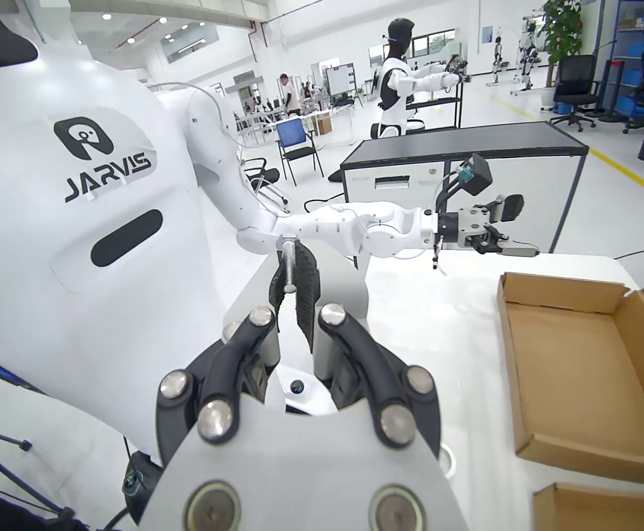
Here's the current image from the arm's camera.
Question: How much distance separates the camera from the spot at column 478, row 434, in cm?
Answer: 32.8

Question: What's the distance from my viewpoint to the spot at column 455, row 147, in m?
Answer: 0.778

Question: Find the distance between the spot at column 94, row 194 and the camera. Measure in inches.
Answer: 6.5

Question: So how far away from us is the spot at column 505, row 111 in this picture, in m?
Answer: 3.625

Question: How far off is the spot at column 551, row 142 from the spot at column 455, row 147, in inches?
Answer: 10.7

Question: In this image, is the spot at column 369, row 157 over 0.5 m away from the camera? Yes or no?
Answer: Yes

